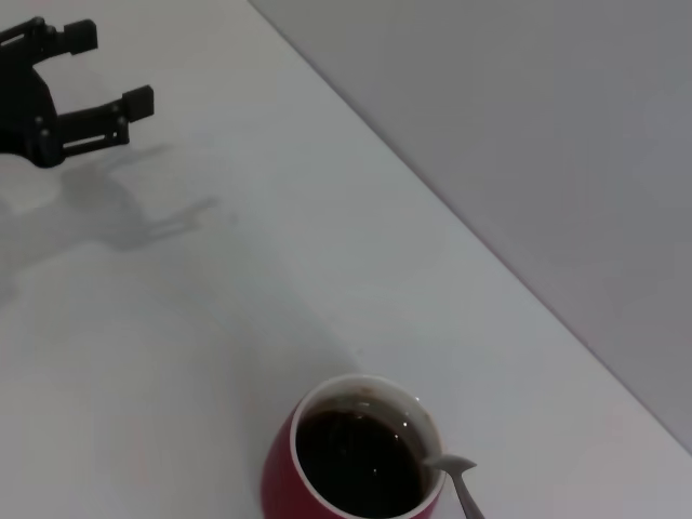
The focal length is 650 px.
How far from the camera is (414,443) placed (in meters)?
0.359

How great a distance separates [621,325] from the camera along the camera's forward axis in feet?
1.489

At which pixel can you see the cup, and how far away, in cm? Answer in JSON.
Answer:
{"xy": [361, 462], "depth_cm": 37.7}

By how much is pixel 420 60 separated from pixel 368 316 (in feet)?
0.667

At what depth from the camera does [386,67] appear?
0.546 m

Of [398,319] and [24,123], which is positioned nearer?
[24,123]

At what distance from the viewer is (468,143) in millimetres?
499

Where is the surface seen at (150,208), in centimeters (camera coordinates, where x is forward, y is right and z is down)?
(48.7, -15.0, -3.9)

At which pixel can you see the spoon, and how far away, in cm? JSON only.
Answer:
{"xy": [458, 484], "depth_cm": 40.1}

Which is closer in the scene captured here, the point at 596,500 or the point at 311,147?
the point at 596,500

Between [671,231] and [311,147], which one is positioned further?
[311,147]

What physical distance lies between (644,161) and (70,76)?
1.481 ft

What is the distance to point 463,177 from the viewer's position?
0.521 metres

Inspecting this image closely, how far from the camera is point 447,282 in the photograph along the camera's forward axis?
1.658ft

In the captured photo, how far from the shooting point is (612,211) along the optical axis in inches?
16.30

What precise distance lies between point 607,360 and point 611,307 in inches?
1.95

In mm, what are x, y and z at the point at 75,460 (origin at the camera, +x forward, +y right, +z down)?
(365, -154, 110)

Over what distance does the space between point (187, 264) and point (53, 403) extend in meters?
0.127

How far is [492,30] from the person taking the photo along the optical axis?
1.425 feet
